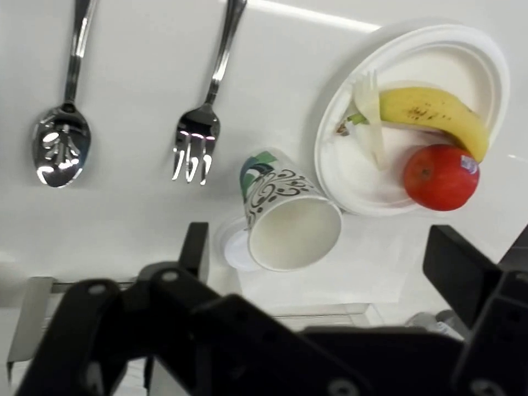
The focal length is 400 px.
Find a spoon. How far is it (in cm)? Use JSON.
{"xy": [62, 140], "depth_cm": 36.3}
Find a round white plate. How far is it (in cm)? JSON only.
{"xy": [451, 58], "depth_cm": 41.5}
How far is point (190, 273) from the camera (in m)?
0.121
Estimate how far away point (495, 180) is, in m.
0.544
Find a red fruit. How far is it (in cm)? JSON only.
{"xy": [441, 179], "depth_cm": 44.9}
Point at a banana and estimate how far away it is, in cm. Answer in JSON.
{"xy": [428, 108], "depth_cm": 41.5}
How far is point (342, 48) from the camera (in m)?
0.388
